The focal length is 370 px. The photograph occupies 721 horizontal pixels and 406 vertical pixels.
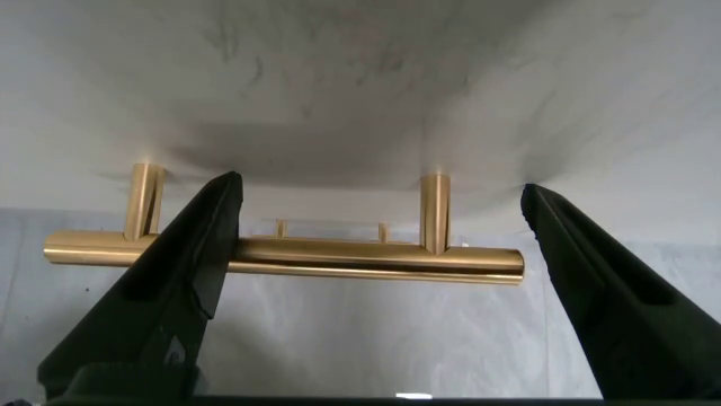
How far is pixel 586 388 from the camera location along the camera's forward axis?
0.54 m

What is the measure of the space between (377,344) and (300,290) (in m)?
0.14

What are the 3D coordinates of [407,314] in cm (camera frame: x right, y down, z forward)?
(7.0, 16.3, 53.4)

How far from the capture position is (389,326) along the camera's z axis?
21.01 inches

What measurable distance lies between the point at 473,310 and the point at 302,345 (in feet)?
0.83

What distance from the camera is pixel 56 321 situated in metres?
0.50

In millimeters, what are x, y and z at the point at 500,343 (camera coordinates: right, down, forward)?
(206, 206, 534)

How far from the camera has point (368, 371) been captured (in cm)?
53.0

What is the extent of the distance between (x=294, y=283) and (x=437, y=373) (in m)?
0.24

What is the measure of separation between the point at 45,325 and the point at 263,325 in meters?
0.29

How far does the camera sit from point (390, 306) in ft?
1.75

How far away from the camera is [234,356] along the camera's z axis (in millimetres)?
523

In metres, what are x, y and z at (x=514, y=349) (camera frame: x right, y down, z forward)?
(0.225, 0.214, 0.534)

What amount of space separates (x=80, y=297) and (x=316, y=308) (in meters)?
0.32

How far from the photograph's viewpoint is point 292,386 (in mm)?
525

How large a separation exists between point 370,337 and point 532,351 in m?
0.24

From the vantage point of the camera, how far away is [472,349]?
53.3 cm

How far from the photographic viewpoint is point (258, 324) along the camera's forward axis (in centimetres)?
53.0
